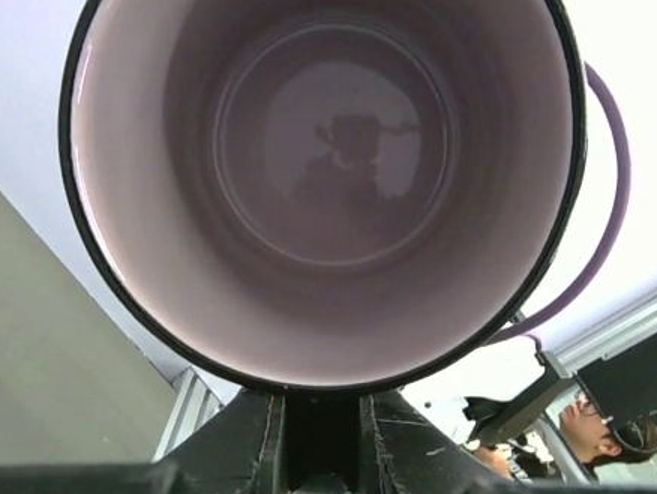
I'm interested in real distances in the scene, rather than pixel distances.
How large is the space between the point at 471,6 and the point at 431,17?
0.043 feet

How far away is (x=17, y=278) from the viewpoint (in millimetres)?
620

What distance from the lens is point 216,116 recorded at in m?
0.141

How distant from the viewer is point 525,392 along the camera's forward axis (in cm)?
52.5

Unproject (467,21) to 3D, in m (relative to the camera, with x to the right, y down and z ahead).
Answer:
(0.027, -0.043, 0.116)

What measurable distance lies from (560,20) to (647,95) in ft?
2.492

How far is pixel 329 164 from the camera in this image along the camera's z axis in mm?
147

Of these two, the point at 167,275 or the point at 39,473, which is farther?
the point at 167,275

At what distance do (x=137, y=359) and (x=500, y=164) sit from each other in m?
0.693

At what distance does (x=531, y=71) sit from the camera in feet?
0.351

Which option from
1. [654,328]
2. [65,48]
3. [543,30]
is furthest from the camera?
[654,328]

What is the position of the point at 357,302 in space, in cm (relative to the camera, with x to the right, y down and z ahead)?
(0.6, 1.3, 13.1)

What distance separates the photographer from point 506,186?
4.68 inches

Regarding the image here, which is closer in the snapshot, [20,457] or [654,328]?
[20,457]

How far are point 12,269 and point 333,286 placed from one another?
59.0 centimetres

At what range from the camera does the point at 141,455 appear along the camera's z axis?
62.1 cm

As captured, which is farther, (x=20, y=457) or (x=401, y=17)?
(x=20, y=457)

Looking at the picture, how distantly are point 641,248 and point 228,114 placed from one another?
0.812 m

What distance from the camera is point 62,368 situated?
593mm

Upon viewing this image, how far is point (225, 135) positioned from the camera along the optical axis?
144mm

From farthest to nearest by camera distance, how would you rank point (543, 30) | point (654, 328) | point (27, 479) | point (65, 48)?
1. point (654, 328)
2. point (65, 48)
3. point (543, 30)
4. point (27, 479)

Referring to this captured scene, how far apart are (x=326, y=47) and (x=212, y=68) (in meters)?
0.028

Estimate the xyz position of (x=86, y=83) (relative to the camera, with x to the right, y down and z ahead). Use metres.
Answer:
(-0.041, -0.027, 0.099)
